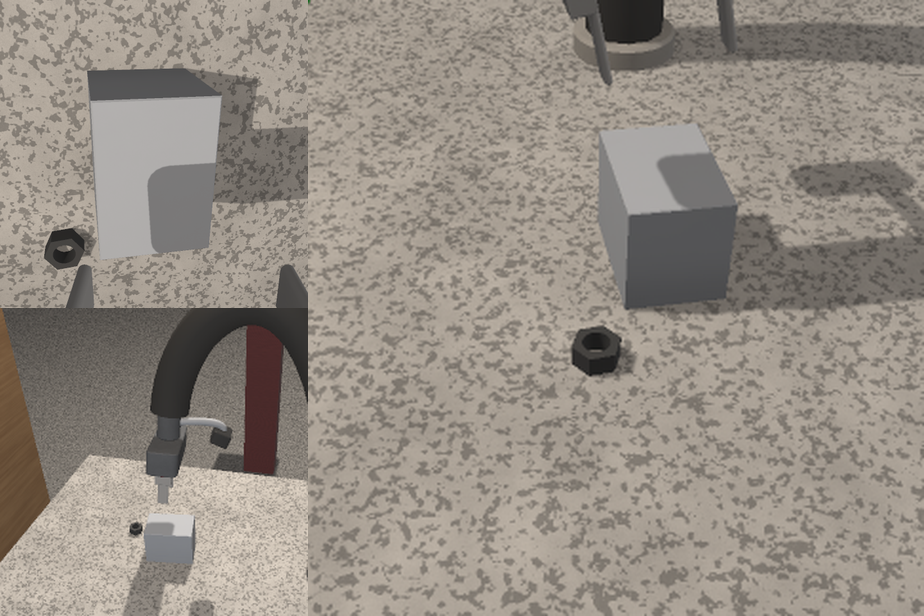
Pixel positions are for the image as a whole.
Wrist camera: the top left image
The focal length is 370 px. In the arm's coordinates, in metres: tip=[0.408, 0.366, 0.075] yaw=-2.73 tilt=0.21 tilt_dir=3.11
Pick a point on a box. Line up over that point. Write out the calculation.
Box: pixel (152, 159)
Going straight down, the gripper lands at: (150, 191)
Gap right in the image ≈ 0.001 m
Gap up in the image ≈ 0.018 m
Image right, in the arm's axes = (cos(yaw), sin(yaw)) = (cos(-2.73), sin(-2.73)) = (-0.916, -0.400)
Image up, in the arm's axes = (-sin(yaw), cos(yaw)) = (0.400, -0.916)
Move = gap right × image right + gap up × image up = 0.001 × (-0.916, -0.400) + 0.018 × (0.400, -0.916) = (0.006, -0.017) m
New position = tip + move = (0.408, 0.366) + (0.006, -0.017) = (0.414, 0.349) m
Distance to move = √(0.006² + (-0.017)²) = 0.018 m
Lined up before moving (within 0.02 m)? 0.018 < 0.02, so yes
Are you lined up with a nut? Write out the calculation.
Nut: pixel (64, 256)
Going straight down, the gripper lands at: (150, 191)
Gap right in the image ≈ -0.056 m
Gap up in the image ≈ -0.089 m
Image right, in the arm's axes = (cos(yaw), sin(yaw)) = (cos(-2.73), sin(-2.73)) = (-0.916, -0.400)
Image up, in the arm's axes = (-sin(yaw), cos(yaw)) = (0.400, -0.916)
Move = gap right × image right + gap up × image up = -0.056 × (-0.916, -0.400) + (-0.089) × (0.400, -0.916) = (0.016, 0.104) m
New position = tip + move = (0.408, 0.366) + (0.016, 0.104) = (0.424, 0.470) m
Distance to move = √(0.016² + 0.104²) = 0.105 m
Lined up (within 0.02 m)? 0.105 ≥ 0.02, so no
